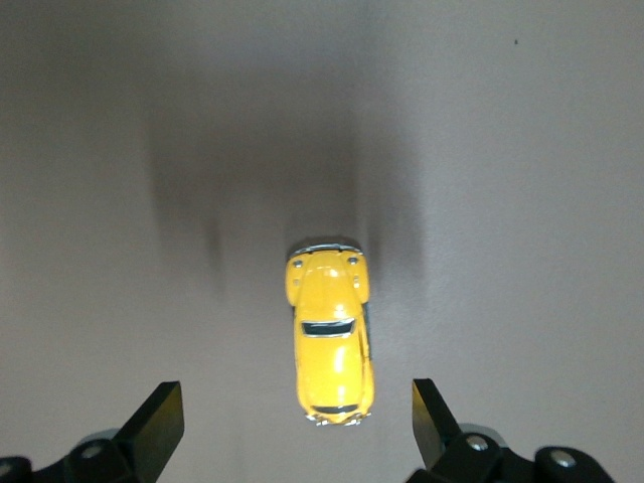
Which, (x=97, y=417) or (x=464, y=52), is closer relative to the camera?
(x=464, y=52)

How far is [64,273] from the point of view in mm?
235

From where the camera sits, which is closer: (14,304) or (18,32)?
(18,32)

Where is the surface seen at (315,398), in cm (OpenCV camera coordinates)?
(-0.5, 8.0, 19.9)

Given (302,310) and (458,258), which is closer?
(302,310)

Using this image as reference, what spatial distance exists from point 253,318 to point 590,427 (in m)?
0.22

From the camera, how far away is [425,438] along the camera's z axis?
0.426 ft

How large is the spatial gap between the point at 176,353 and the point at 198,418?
0.151 ft

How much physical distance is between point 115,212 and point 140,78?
0.254 ft

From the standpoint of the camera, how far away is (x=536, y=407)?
23.8 cm

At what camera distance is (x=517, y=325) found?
230 mm

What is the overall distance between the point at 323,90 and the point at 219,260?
0.373 feet

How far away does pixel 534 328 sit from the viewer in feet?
0.75

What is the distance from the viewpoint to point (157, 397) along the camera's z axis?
13.2 centimetres

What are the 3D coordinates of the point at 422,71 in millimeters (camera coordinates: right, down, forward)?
(52, -90, 204)

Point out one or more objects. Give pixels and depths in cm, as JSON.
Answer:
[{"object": "car", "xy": [329, 337], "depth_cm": 19.0}]

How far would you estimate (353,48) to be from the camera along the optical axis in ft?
0.67

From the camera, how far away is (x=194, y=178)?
0.23 meters
